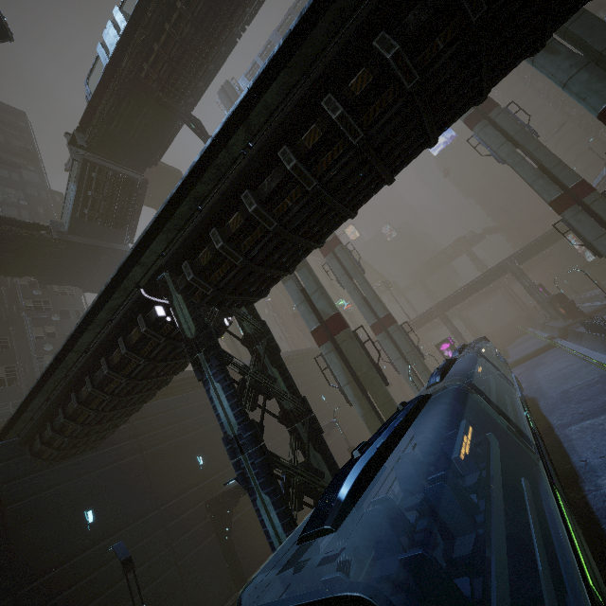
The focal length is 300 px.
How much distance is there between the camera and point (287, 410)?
33.3 ft

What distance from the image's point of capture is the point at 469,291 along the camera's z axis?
53.2 m

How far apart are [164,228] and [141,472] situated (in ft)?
52.2

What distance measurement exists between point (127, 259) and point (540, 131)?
325 feet

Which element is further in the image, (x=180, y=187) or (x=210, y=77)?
(x=210, y=77)

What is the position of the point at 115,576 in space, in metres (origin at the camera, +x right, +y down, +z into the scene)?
(-8.64, 12.61, 13.99)

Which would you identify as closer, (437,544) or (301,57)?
(437,544)

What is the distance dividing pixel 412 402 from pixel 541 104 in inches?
3861

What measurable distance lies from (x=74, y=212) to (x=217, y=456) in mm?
21050

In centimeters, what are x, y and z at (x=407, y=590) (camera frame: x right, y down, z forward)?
(155, 425, 448)

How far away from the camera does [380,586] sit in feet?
27.7

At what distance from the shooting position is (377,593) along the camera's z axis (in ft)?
7.76

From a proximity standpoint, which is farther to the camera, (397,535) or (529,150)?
(529,150)

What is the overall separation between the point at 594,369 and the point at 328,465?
24418 millimetres

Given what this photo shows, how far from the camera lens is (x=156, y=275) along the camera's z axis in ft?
31.9

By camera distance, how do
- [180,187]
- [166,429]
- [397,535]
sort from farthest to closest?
[166,429], [180,187], [397,535]

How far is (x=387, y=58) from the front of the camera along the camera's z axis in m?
5.55

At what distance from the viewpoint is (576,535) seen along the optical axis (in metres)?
6.39

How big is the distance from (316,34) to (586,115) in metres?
72.8

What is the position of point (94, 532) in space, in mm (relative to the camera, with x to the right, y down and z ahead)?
(-9986, 10982, 14492)

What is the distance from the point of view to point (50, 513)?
45.3 feet

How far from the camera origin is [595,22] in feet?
38.1

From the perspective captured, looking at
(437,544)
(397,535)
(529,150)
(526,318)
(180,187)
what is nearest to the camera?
(397,535)
